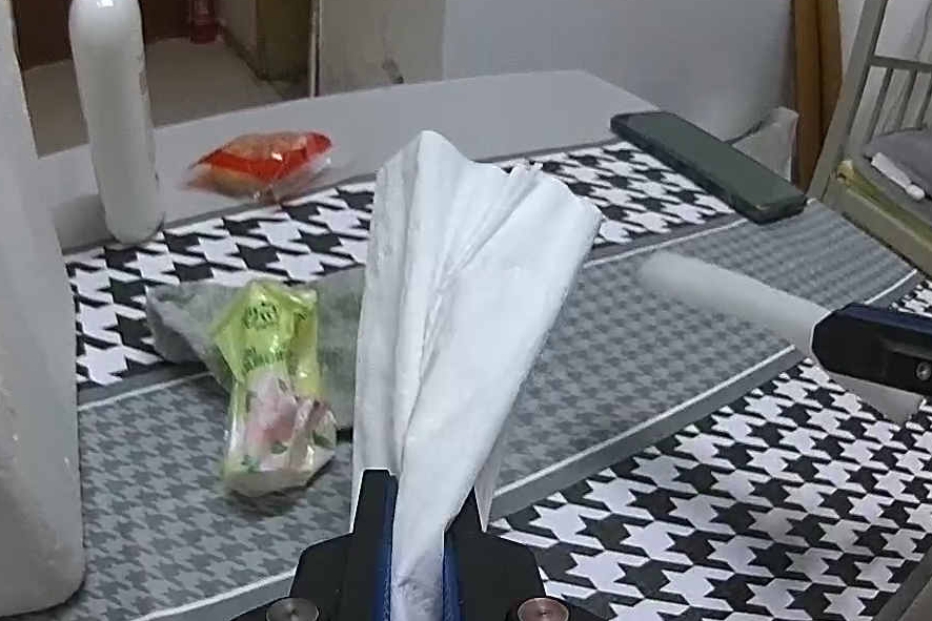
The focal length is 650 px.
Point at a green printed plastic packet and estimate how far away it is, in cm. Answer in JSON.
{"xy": [282, 435], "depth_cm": 21.1}
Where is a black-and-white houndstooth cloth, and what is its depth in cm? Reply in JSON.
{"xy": [773, 525], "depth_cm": 21.5}
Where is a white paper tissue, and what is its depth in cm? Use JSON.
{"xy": [474, 250], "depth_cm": 14.2}
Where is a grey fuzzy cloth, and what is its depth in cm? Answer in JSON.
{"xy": [183, 312], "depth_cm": 25.6}
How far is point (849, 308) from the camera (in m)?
0.170
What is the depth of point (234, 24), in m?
2.993
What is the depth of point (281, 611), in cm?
7.9
